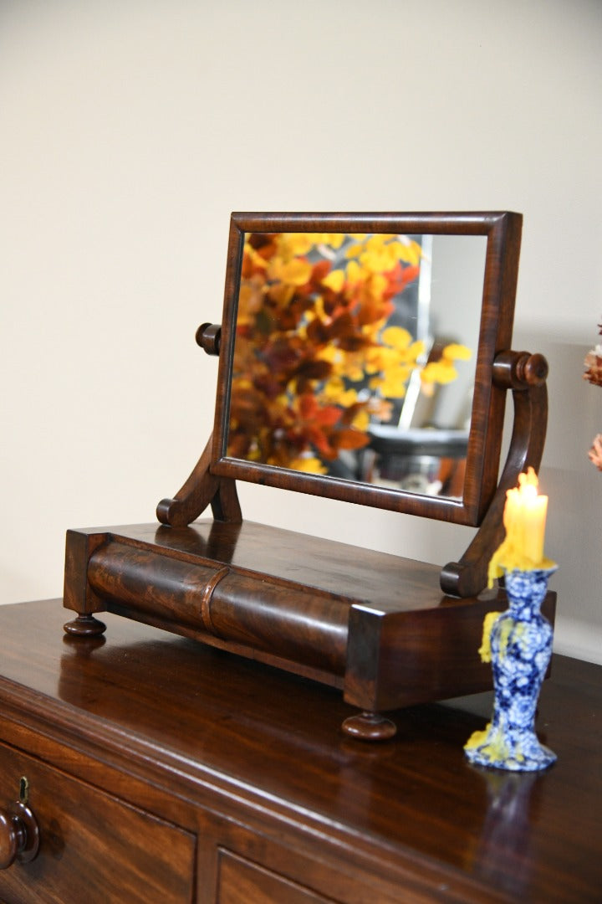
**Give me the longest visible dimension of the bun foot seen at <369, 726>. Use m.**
The actual length of the bun foot seen at <369, 726> is close to 0.05 meters.

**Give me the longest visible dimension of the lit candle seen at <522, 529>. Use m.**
The actual length of the lit candle seen at <522, 529> is close to 0.12 meters.

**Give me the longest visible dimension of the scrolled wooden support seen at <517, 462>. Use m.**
The actual length of the scrolled wooden support seen at <517, 462> is close to 0.26 meters.

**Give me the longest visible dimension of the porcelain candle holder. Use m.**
The actual length of the porcelain candle holder is close to 0.19 meters.

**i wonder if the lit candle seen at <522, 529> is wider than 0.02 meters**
yes

